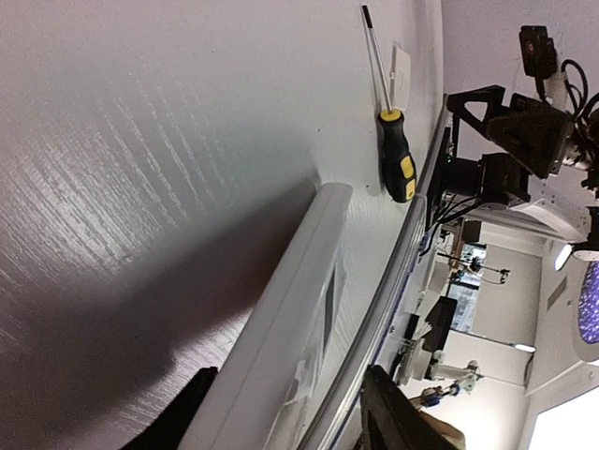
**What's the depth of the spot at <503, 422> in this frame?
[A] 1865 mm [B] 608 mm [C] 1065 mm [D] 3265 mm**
[D] 3265 mm

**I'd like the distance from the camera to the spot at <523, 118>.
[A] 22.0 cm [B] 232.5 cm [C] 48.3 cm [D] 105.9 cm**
[A] 22.0 cm

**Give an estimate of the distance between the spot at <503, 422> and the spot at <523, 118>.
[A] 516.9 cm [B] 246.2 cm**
[A] 516.9 cm

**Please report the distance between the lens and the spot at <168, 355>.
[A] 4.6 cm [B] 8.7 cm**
[B] 8.7 cm

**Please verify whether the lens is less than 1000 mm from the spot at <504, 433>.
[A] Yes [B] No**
[B] No

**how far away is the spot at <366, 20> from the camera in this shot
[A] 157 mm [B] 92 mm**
[A] 157 mm

